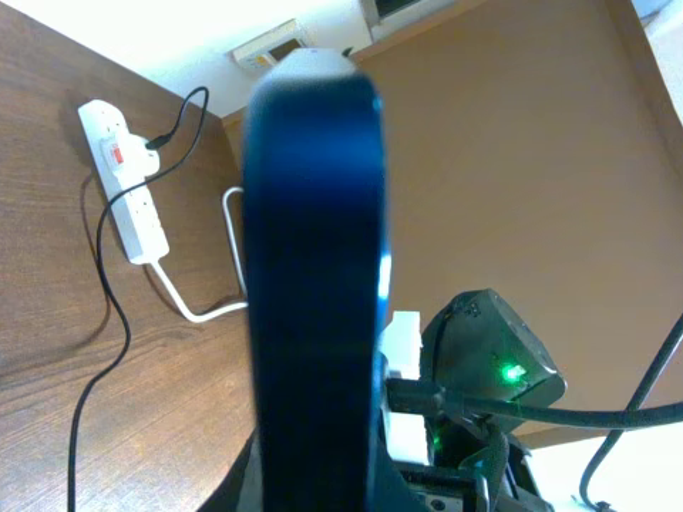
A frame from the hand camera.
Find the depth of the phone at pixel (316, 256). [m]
About 0.053 m.
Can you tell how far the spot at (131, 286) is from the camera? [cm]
52.8 cm.
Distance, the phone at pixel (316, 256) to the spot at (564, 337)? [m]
About 0.905 m apart.
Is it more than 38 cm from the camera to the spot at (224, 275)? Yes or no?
yes
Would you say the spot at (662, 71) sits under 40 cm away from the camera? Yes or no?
no
